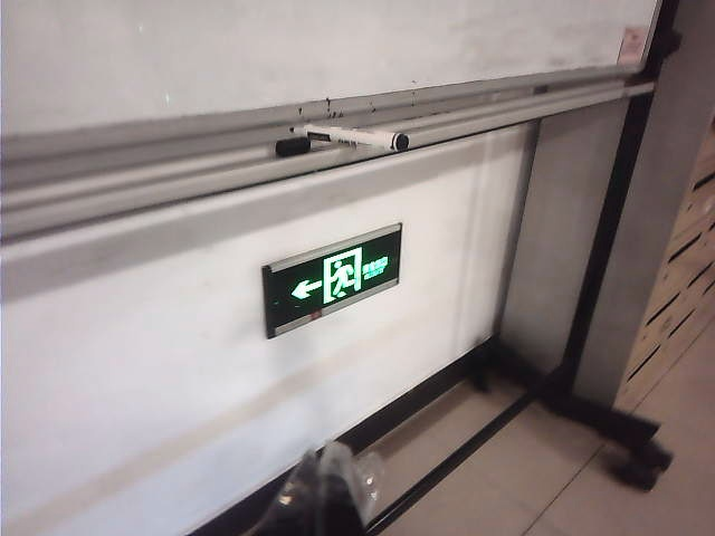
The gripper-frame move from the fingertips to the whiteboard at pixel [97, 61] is 0.193 metres left, 0.031 metres up and 0.338 metres forward.
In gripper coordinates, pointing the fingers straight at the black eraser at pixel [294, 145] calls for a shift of 0.064 metres left and 0.052 metres down.
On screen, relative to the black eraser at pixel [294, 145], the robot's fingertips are lower.
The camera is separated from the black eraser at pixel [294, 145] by 0.486 metres.
